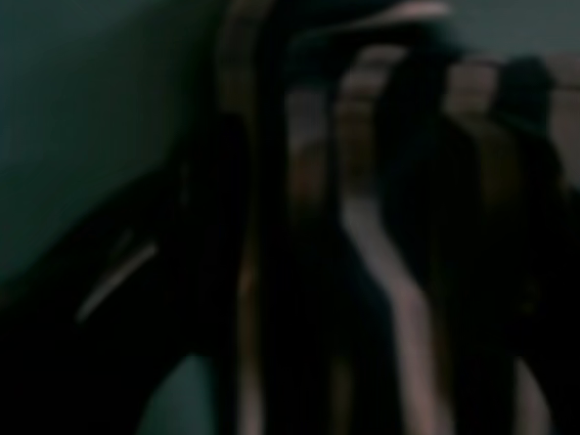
estimated 3D distance, the spot at pixel (492,54) to the spot at pixel (61,34) (cm):
10.3
sensor-to-spot at pixel (95,28) distance (cm):
13.1
estimated depth of the spot at pixel (18,69) (cm):
12.9
depth reading for the spot at pixel (116,113) (cm):
13.5
Distance (the spot at pixel (18,69), the spot at pixel (302,27)) (cm):
6.3
the spot at pixel (128,102) distance to camera (cm):
13.5
